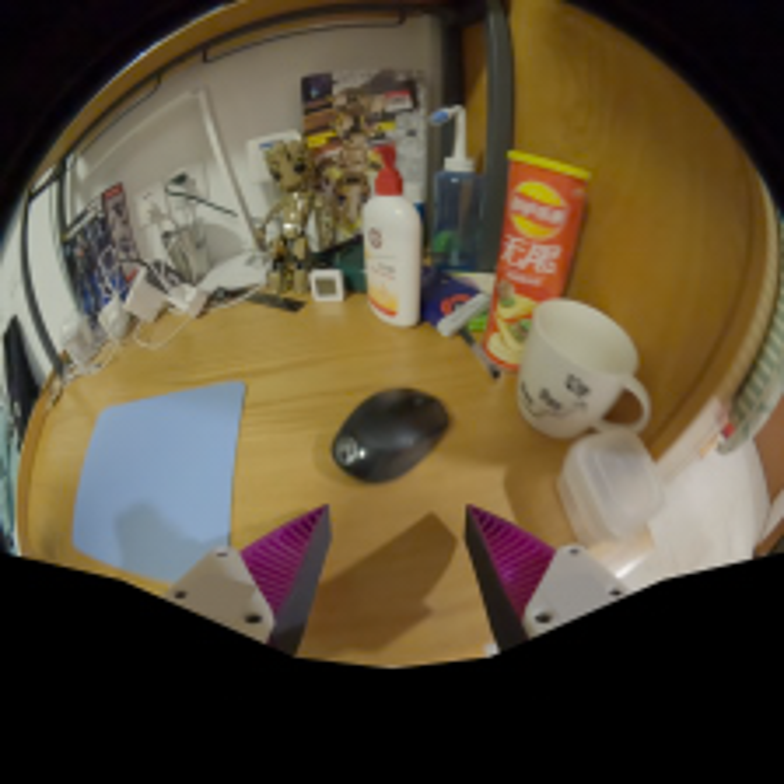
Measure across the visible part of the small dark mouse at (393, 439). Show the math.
Physical span: about 5.7 cm
Edges: (360, 406), (414, 460)
Span in the image = sqrt((414 - 360)^2 + (460 - 406)^2) = 76 px
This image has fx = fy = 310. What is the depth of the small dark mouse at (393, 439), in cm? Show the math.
Depth = focal length * physical span / span in the image = 310 * 5.7 / 76 = 23.2 cm
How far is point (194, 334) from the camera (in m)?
0.373
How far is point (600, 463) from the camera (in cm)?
17.7
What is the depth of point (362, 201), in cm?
43.4
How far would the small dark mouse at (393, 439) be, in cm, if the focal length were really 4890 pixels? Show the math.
Depth = focal length * physical span / span in the image = 4890 * 5.7 / 76 = 366.8 cm
